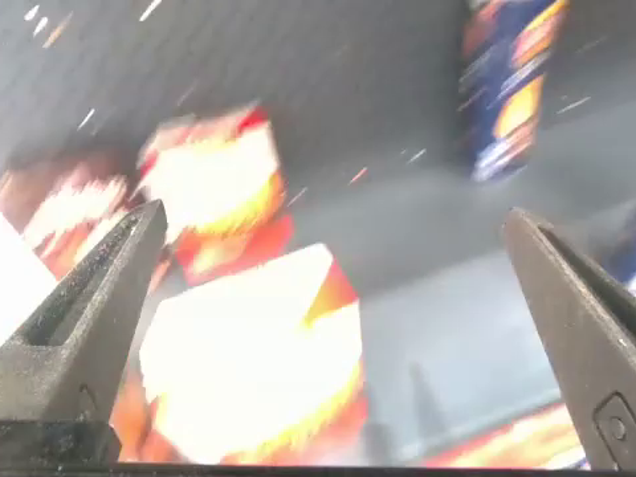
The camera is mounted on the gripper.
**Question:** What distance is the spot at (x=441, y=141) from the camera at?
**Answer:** The spot at (x=441, y=141) lies at roughly 50.1 cm from the camera.

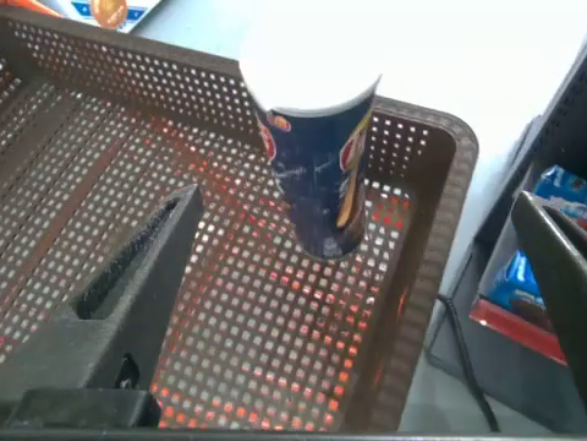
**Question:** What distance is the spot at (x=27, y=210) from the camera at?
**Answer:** The spot at (x=27, y=210) lies at roughly 43.6 cm from the camera.

